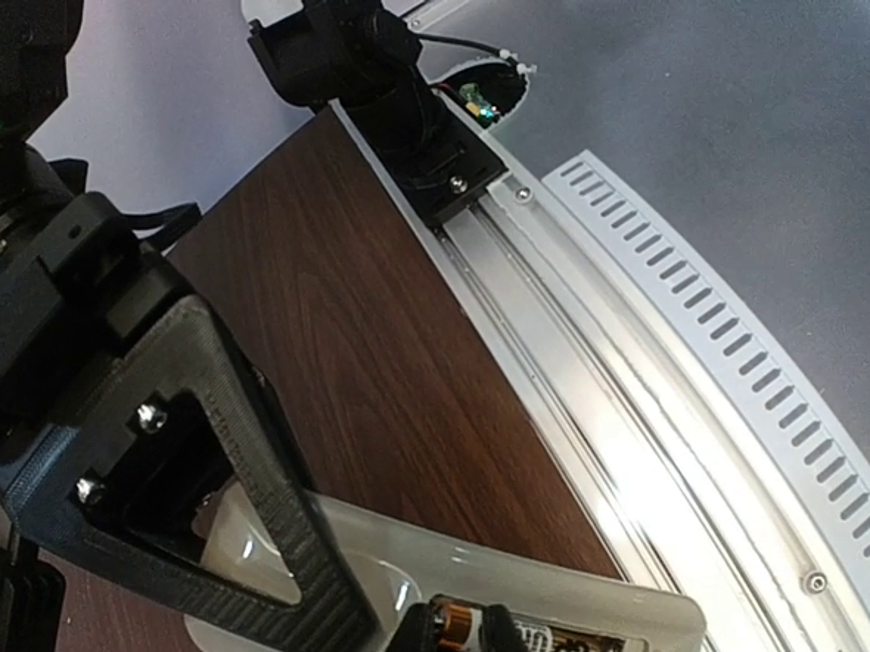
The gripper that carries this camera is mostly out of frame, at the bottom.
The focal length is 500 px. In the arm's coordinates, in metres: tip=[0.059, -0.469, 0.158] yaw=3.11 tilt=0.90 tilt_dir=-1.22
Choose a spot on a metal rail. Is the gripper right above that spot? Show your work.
Metal rail: at (662, 502)
Going straight down, the gripper lands at: (458, 626)
Error right in the picture ~ 0.039 m
Error up in the picture ~ 0.038 m
Picture right, in the arm's axes = (cos(yaw), sin(yaw)) = (cos(3.11), sin(3.11)) = (-1.000, 0.032)
Picture up, in the arm's axes = (-sin(yaw), cos(yaw)) = (-0.032, -1.000)
Move = error right * picture right + error up * picture up = 0.039 * (-1.000, 0.032) + 0.038 * (-0.032, -1.000) = (-0.040, -0.037) m
Target = tip + move = (0.059, -0.469) + (-0.040, -0.037) = (0.019, -0.506) m
Length of the move = sqrt((-0.040)**2 + (-0.037)**2) = 0.054 m
Lined up (within 0.02 m)? 0.054 >= 0.02, so no
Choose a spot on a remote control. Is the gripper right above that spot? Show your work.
Remote control: at (559, 595)
Going straight down, the gripper lands at: (458, 626)
Error right in the picture ~ 0.018 m
Error up in the picture ~ 0.006 m
Picture right, in the arm's axes = (cos(yaw), sin(yaw)) = (cos(3.11), sin(3.11)) = (-1.000, 0.032)
Picture up, in the arm's axes = (-sin(yaw), cos(yaw)) = (-0.032, -1.000)
Move = error right * picture right + error up * picture up = 0.018 * (-1.000, 0.032) + 0.006 * (-0.032, -1.000) = (-0.018, -0.005) m
Target = tip + move = (0.059, -0.469) + (-0.018, -0.005) = (0.041, -0.474) m
Length of the move = sqrt((-0.018)**2 + (-0.005)**2) = 0.019 m
Lined up (within 0.02 m)? 0.019 < 0.02, so yes
